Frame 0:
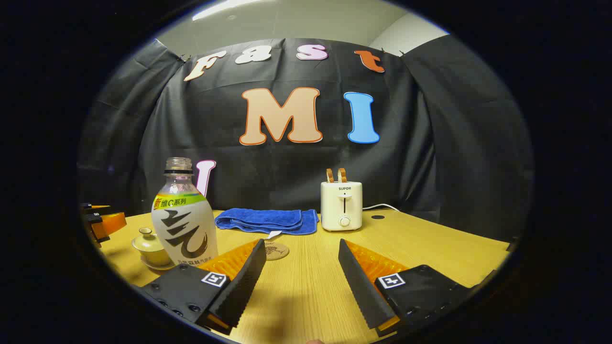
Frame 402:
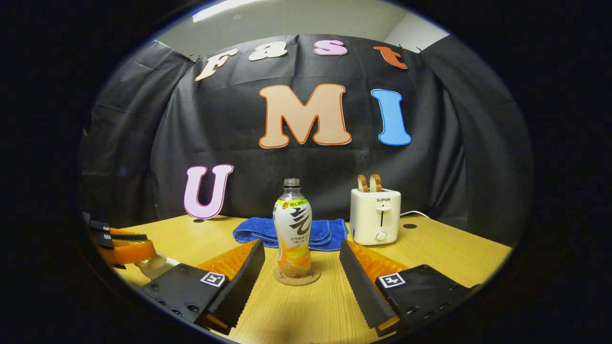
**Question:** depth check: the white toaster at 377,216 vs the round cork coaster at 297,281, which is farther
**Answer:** The white toaster.

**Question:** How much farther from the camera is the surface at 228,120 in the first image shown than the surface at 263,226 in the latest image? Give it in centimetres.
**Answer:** 19.7cm.

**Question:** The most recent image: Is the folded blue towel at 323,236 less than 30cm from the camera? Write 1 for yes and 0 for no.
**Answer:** 0

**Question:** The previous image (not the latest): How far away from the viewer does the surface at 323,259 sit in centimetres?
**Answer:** 29.0cm.

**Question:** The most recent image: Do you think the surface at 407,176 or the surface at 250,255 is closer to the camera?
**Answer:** The surface at 250,255.

